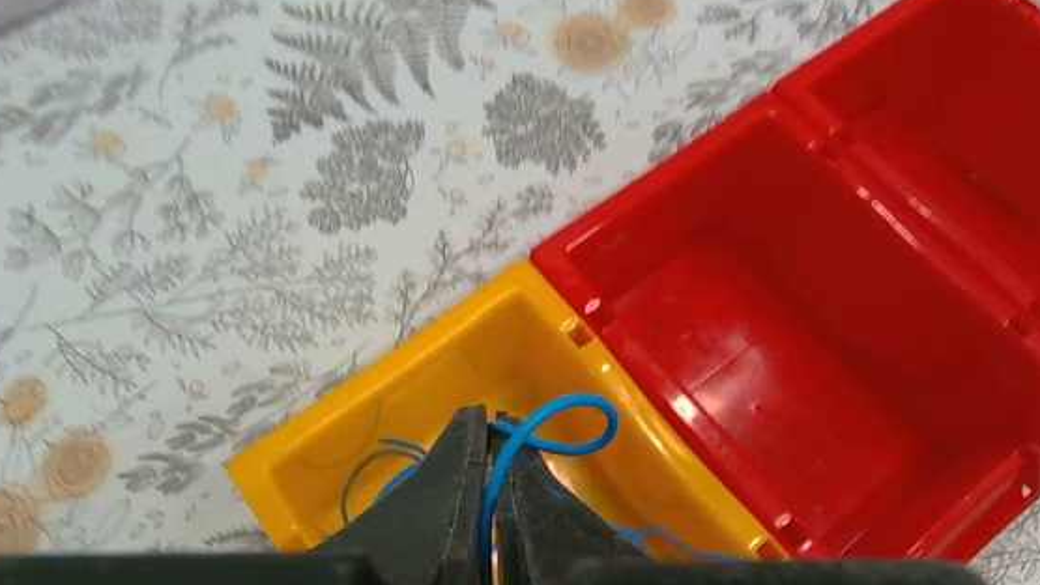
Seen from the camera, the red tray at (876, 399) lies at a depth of 31cm.
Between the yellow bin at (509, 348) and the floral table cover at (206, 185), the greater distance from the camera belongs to the floral table cover.
